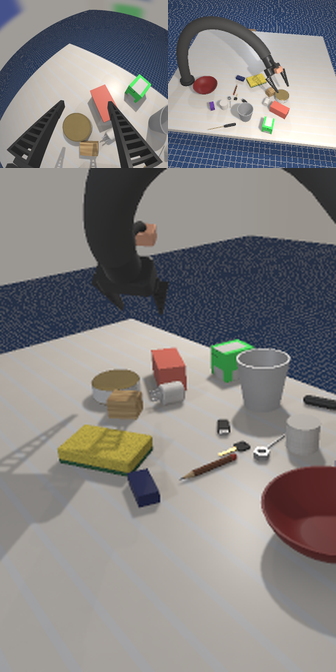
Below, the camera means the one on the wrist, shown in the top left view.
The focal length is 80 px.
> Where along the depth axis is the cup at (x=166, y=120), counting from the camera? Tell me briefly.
Looks like 13.9 centimeters.
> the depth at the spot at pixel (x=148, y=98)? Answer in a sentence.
Its depth is about 21.8 centimeters.
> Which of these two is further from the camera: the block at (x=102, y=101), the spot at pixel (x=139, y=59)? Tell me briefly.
Looks like the spot at pixel (x=139, y=59).
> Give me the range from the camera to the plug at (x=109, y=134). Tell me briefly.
Roughly 17.3 centimeters from the viewpoint.
